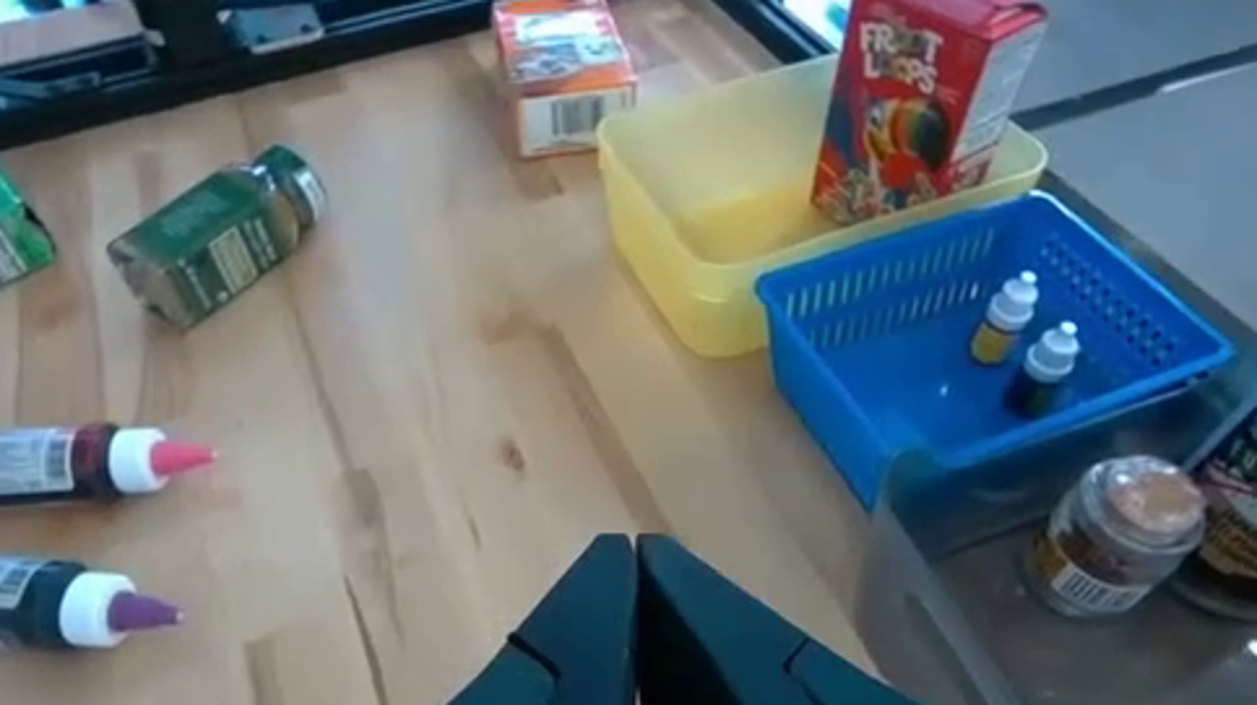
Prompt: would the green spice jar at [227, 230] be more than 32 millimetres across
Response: yes

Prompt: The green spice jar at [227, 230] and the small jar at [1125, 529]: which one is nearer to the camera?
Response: the small jar

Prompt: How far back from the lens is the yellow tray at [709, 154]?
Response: 452 millimetres

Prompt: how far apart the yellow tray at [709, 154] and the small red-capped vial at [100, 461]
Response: 330 millimetres

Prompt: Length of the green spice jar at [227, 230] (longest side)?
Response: 112 millimetres

